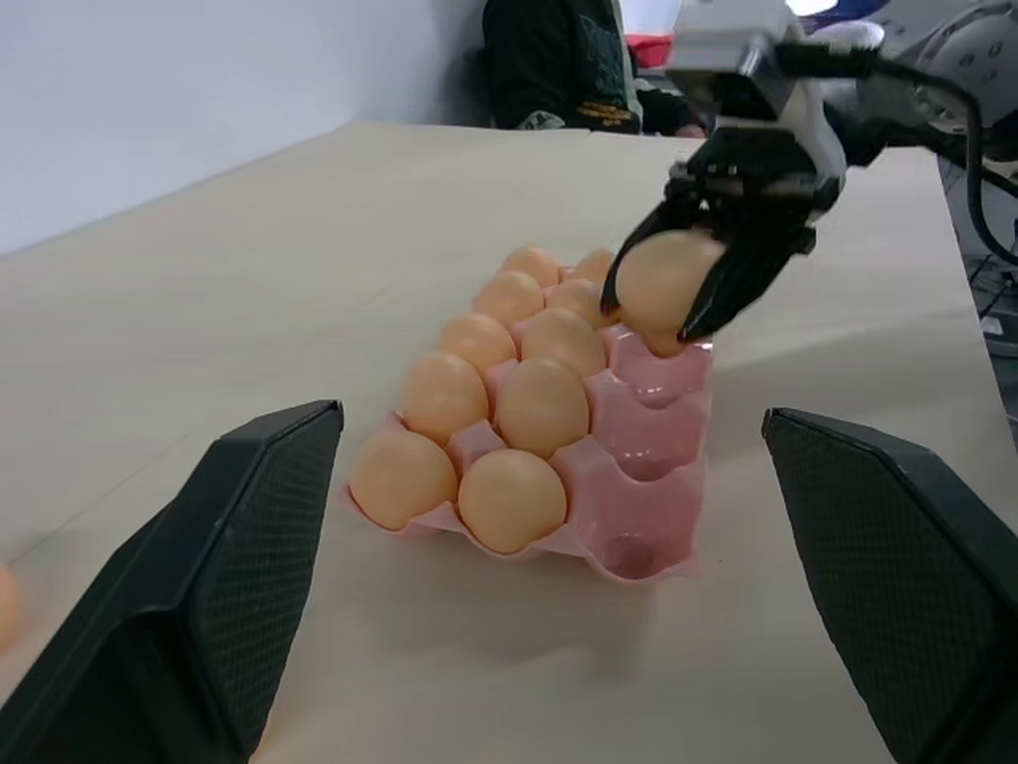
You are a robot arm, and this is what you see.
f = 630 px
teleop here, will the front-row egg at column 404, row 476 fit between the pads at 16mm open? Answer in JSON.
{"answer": false}
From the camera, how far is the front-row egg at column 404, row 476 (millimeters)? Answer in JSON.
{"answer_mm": 230}
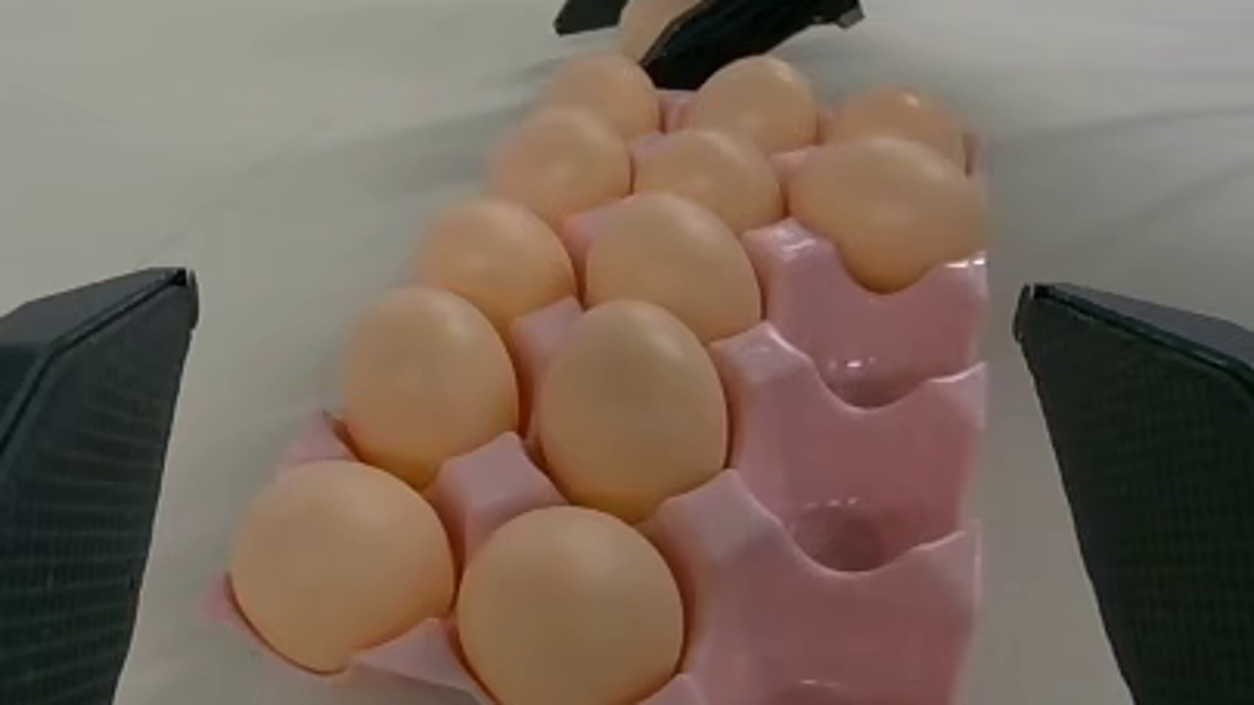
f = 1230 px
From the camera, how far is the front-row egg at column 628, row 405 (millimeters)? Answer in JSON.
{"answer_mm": 241}
